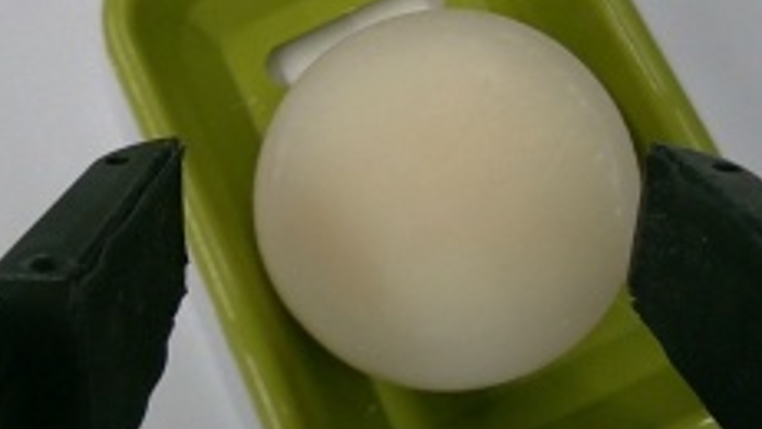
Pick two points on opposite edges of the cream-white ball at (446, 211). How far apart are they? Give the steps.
Real size ~ 6.2 cm
Edges: (446, 11), (446, 387)
Size in the image = 387 - 11 = 376 px
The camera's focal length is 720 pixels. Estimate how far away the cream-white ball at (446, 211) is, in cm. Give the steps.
Distance = focal length * real size / size in the image = 720 * 6.2 / 376 = 11.9 cm
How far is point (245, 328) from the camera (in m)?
0.123
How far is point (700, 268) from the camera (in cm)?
8.1
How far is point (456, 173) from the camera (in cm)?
11.4
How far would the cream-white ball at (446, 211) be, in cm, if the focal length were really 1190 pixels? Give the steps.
Distance = focal length * real size / size in the image = 1190 * 6.2 / 376 = 19.6 cm
